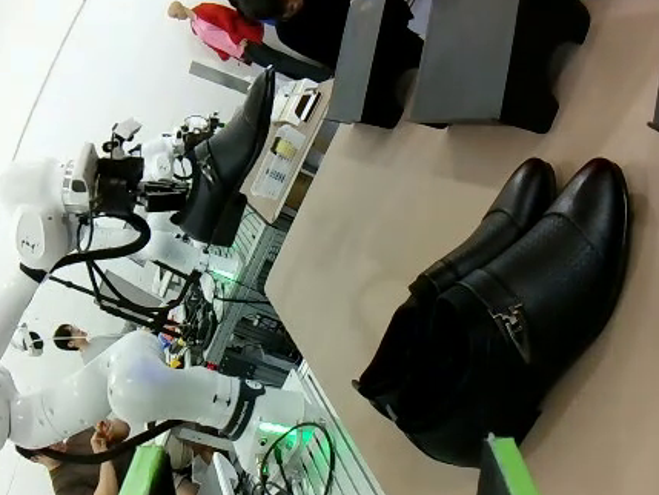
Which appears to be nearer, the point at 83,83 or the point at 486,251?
the point at 486,251

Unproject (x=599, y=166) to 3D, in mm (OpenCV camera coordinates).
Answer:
(214, -68, 406)

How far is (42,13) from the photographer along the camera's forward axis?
3905 millimetres

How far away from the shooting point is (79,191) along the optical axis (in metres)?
0.772

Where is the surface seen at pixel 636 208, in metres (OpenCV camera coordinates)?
(0.245, -0.036, 0.400)

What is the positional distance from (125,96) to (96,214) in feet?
12.752

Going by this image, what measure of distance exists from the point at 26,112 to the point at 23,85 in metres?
0.236

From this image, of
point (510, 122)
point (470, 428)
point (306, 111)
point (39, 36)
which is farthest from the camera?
point (39, 36)

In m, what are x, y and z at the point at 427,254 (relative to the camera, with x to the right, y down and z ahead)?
(0.119, 0.007, 0.667)

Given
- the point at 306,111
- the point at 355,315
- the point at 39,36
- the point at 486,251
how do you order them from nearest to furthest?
the point at 486,251, the point at 355,315, the point at 306,111, the point at 39,36

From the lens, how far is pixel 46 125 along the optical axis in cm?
404.8

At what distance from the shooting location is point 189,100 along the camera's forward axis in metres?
4.479

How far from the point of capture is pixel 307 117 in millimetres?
2164

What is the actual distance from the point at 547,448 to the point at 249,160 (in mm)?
570

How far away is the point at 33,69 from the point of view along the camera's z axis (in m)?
3.943

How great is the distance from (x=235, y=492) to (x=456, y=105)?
956 mm

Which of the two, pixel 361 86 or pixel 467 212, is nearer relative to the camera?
pixel 467 212

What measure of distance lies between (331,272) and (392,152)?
0.218 meters

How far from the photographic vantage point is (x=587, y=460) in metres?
0.346

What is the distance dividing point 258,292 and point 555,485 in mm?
1890

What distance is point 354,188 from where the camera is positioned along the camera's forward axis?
0.969m

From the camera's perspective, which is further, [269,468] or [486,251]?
[269,468]

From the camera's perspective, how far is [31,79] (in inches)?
155.27
